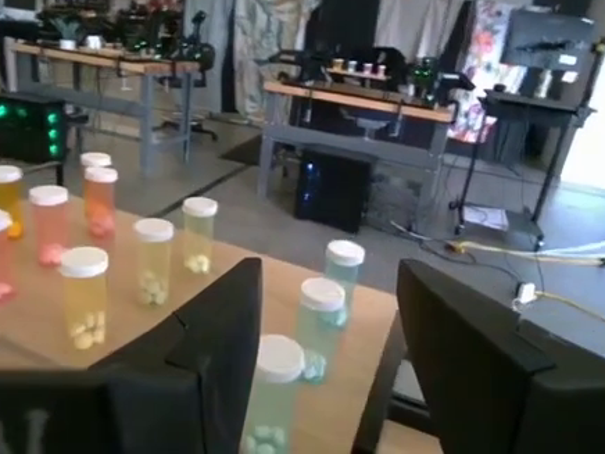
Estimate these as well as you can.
<question>Which way is the white cap @ (279, 357) from the fingertips, left or right, and how far?</question>
<answer>left: 1.4 centimetres</answer>
<question>Give the along-axis distance from the fingertip plane to the white cap @ (279, 357).
A. 7.6 centimetres
B. 5.3 centimetres</question>
<answer>A</answer>
<question>Up or down, going by the wrist camera, to point the end effector at the white cap @ (279, 357)?
A. down
B. up</question>
<answer>A</answer>
